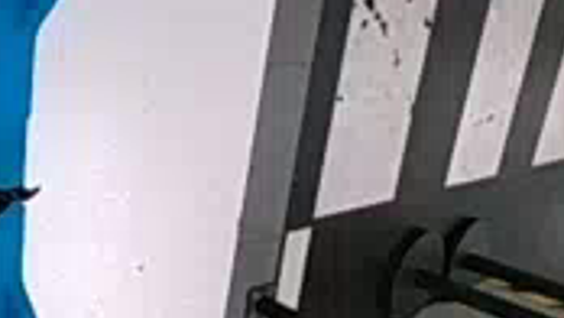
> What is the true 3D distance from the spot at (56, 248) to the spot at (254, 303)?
1.51 meters.
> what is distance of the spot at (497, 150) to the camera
2.69 meters.
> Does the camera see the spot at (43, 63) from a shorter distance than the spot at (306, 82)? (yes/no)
Yes.
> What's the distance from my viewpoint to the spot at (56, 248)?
0.28 meters.
